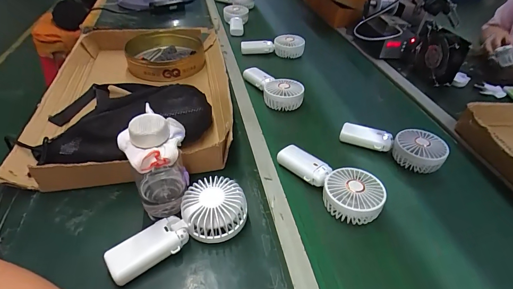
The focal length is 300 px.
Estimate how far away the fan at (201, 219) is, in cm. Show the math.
Edges: (103, 257), (245, 196)
Real size ≈ 19.8 cm
Size in pixels = sqrt((245 - 103)^2 + (257 - 196)^2) = 155 px
Depth = focal length * real size / size in pixels = 300 * 19.8 / 155 = 38.3 cm
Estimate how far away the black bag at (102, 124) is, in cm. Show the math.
Edges: (15, 142), (203, 133)
Real size ≈ 31.6 cm
Size in pixels = sqrt((203 - 15)^2 + (142 - 133)^2) = 188 px
Depth = focal length * real size / size in pixels = 300 * 31.6 / 188 = 50.4 cm
